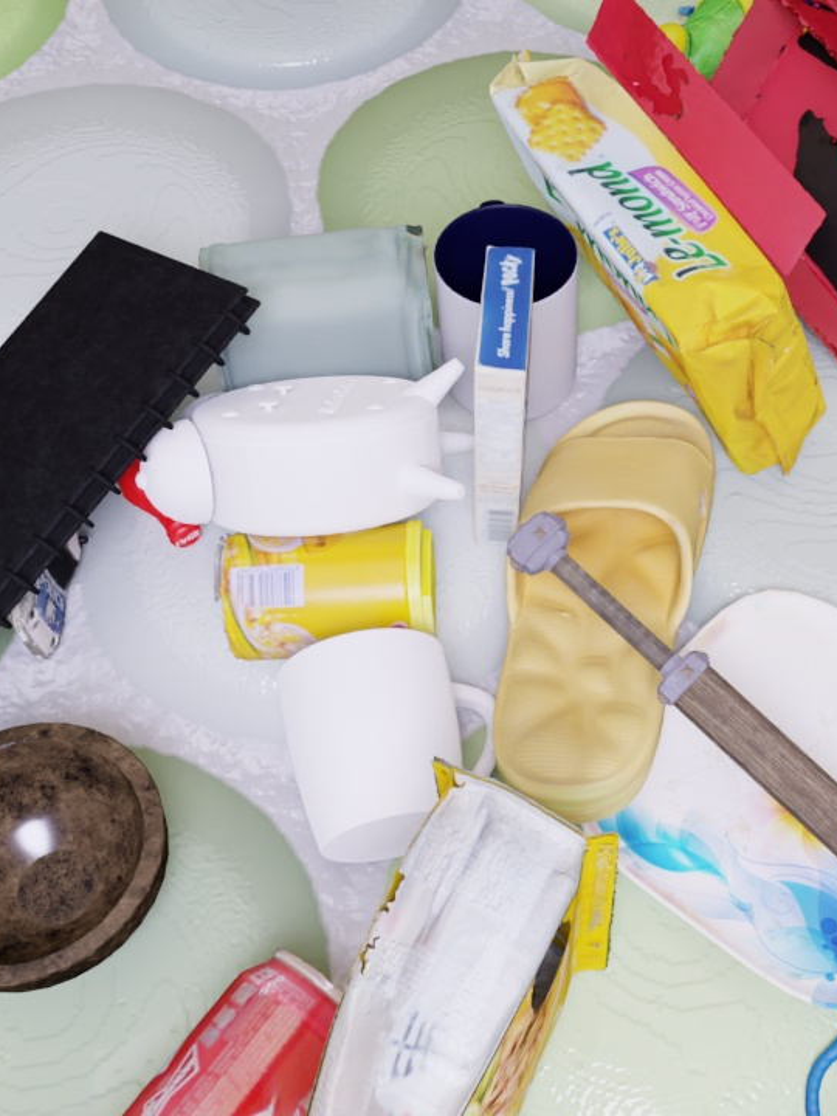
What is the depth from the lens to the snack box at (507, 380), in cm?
73.8
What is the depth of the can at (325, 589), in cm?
72.2
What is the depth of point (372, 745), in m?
0.639
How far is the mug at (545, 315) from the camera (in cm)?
81.4
